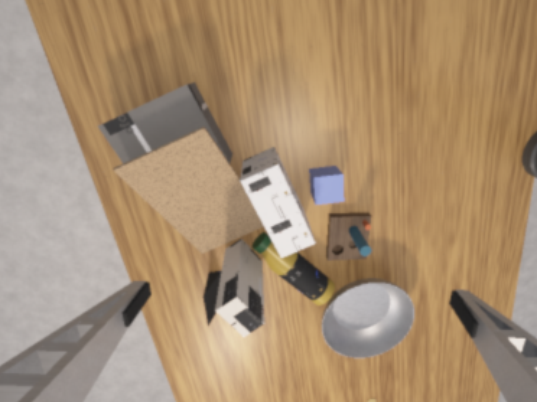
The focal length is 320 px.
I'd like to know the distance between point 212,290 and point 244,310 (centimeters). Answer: 12.7 cm
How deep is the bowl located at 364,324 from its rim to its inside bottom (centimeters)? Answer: 3.7 cm
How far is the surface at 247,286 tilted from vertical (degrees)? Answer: 0°
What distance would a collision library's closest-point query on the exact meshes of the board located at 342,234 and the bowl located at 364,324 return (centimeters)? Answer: 3.2 cm
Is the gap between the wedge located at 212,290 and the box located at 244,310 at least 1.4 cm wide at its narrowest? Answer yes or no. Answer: Yes
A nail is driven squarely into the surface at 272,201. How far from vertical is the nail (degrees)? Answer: 0°
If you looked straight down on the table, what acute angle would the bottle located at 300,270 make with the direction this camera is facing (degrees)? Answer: 41°
